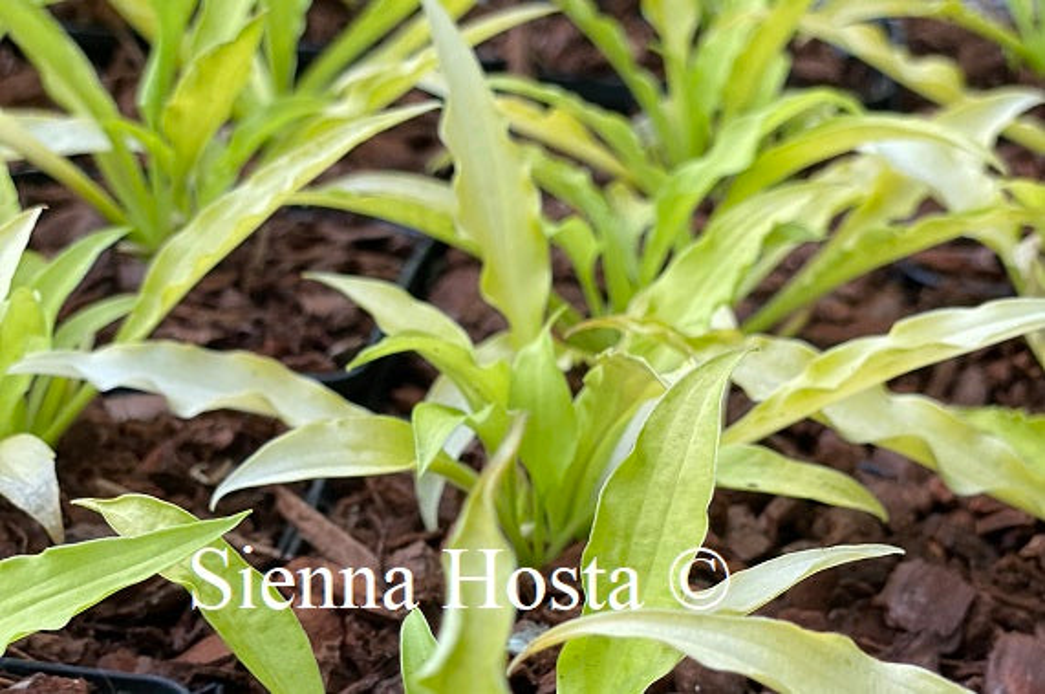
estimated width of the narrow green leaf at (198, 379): 18 mm
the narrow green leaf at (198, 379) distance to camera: 564 mm
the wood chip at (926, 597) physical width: 18 mm
